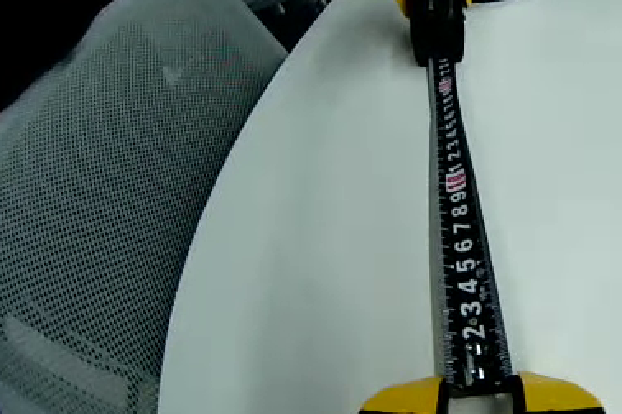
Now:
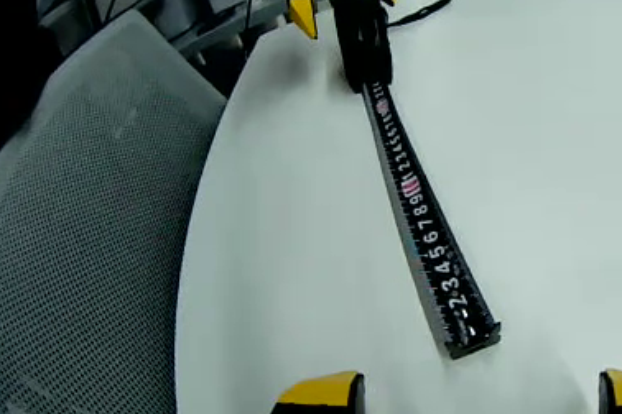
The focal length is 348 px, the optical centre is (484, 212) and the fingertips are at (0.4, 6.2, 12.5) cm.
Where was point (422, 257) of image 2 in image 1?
[446, 267]
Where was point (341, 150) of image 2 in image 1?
[393, 125]
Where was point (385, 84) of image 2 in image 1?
[453, 62]
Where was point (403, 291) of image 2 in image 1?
[418, 296]
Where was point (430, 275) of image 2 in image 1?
[451, 291]
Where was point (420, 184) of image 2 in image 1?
[466, 180]
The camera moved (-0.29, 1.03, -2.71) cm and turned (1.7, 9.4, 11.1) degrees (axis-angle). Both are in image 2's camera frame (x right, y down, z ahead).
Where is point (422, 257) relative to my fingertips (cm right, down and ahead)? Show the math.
Match in image 1: (446, 267)
Lens distortion: small
Without the rotation = (446, 267) rotated by (-1.7, -9.4, -11.1) degrees = (400, 292)
Disparity in y = 292 - 257 = 35 px
Pixels from centre = 292 - 212 = 80 px
Depth = (focal length · move down - pixels from centre · move ahead) / disparity = (348 · 1.03 - 80 · (-2.71)) / 35 = (358.44 - (-216.8)) / 35 = 575.24 / 35 = 16.4 cm
Right of the camera = (x - centre x) · depth / focal length = (422 - 484) · 16.4 / 348 = -2.9 cm
Down from the camera = (y - centre y) · depth / focal length = (257 - 212) · 16.4 / 348 = 2.1 cm
Offset = (right, down, depth) - fingertips = (-2.9, 2.1, 16.4) - (0.4, 6.2, 12.5) = (-3.3, -4.1, 3.9) cm
Is that point where the fingertips would close? no
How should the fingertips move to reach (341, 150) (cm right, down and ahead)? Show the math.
Match in image 1: (393, 125)
Lens distortion: too large to triangulate
Estimated depth ≈ 24.3 cm
Right of the camera ≈ -10.7 cm
Down from the camera ≈ -4.7 cm
Offset = (right, down, depth) - fingertips = (-10.7, -4.7, 24.3) - (0.4, 6.2, 12.5) = (-11.1, -10.9, 11.8) cm
Is that point where the fingertips would close? no
